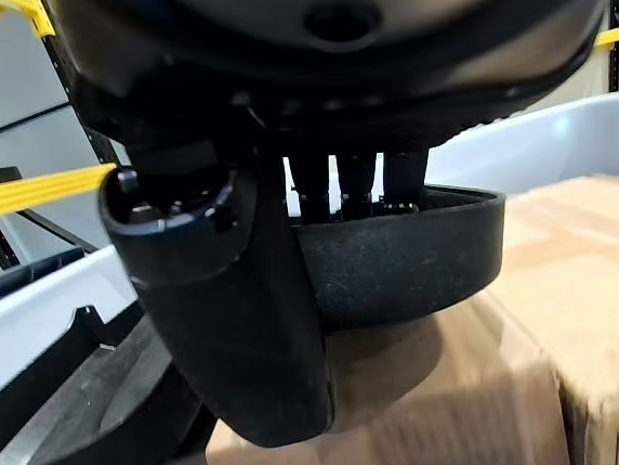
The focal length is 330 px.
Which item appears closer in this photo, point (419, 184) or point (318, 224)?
point (318, 224)

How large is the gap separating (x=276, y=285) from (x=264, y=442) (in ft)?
0.162

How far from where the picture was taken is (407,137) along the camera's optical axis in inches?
2.79

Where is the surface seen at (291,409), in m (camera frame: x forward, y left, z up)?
(0.083, 0.005, -0.046)

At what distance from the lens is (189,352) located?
2.88 inches

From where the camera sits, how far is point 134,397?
17.3 cm

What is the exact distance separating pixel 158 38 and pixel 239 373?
67 millimetres

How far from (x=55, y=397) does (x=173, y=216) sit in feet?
0.826

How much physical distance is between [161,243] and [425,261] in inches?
2.42

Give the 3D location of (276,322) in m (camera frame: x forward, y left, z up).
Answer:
(0.073, 0.007, -0.020)

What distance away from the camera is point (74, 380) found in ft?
0.792

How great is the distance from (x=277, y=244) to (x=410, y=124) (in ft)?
0.119

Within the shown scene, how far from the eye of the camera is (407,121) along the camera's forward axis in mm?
62

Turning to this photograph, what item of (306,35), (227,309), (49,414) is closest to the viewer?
(306,35)

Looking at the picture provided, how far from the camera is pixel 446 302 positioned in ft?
0.287

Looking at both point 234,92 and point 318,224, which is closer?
point 234,92

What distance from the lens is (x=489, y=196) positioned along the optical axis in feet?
0.352

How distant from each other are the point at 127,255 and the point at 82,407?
19.6 cm

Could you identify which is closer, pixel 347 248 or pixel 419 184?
pixel 347 248

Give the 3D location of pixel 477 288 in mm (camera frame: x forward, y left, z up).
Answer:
(90, -48, -16)

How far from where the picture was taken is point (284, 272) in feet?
0.240

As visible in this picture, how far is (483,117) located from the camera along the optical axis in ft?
0.200

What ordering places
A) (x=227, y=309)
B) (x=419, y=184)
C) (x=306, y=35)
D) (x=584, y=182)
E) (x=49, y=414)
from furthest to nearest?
(x=584, y=182) → (x=49, y=414) → (x=419, y=184) → (x=227, y=309) → (x=306, y=35)
